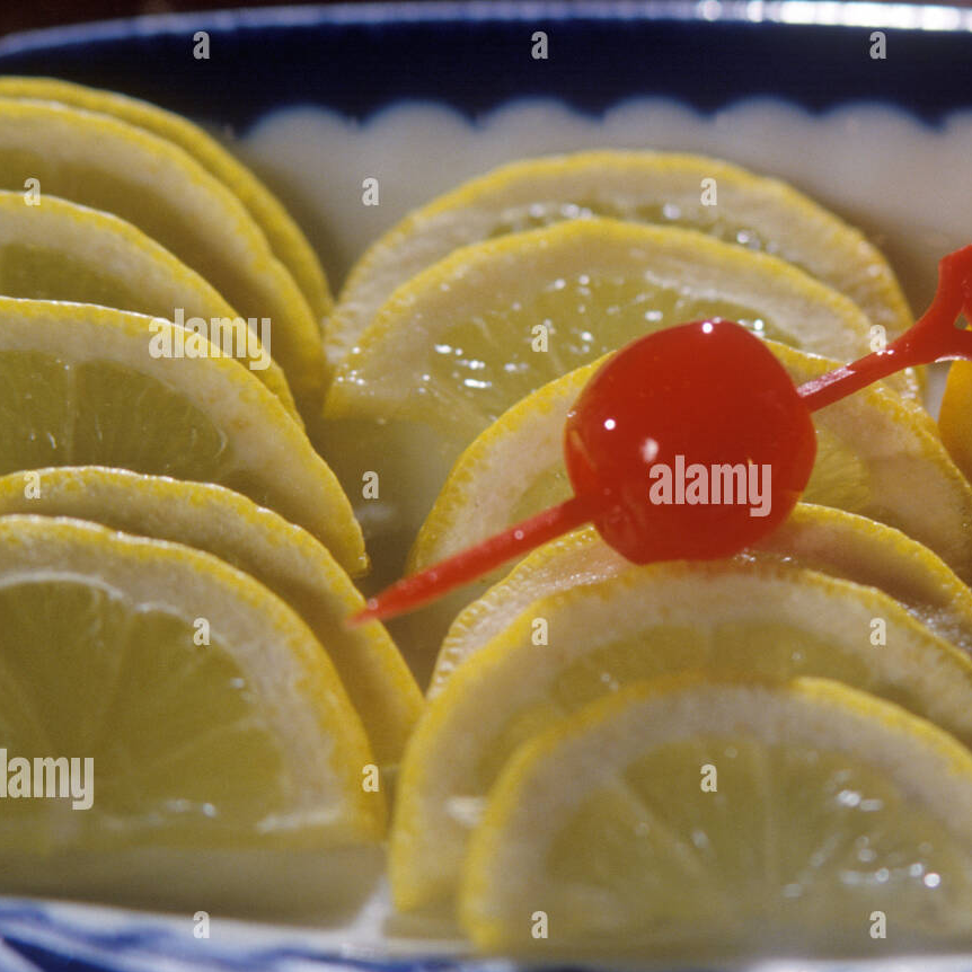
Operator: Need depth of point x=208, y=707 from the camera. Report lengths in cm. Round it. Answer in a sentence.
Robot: The depth of point x=208, y=707 is 15cm.
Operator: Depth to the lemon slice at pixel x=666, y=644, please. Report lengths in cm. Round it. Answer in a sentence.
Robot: In this image, the depth of the lemon slice at pixel x=666, y=644 is roughly 14cm.
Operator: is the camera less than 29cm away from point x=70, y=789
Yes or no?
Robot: Yes
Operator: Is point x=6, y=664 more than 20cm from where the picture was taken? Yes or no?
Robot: No
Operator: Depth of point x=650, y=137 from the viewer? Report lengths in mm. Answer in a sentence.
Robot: From where the picture was taken, point x=650, y=137 is about 203mm away.
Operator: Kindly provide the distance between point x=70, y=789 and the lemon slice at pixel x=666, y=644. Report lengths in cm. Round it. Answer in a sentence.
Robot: The Euclidean distance from point x=70, y=789 to the lemon slice at pixel x=666, y=644 measures 5cm.
